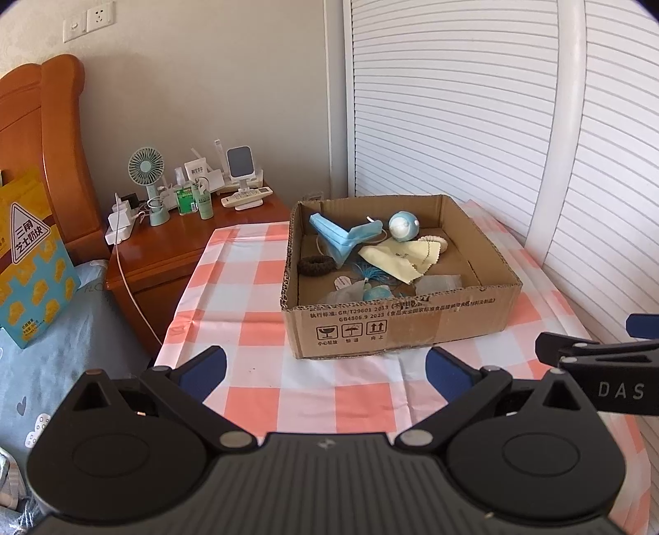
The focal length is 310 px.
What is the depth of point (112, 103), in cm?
63.8
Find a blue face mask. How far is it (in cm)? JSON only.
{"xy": [340, 242], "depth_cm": 40.0}
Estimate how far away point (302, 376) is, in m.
0.309
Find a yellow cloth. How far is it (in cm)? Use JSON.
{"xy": [406, 261], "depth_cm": 38.9}
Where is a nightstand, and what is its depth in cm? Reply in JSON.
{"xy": [161, 257], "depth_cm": 61.0}
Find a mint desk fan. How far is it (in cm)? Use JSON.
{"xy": [145, 164], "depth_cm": 65.7}
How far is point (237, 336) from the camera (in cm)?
35.3
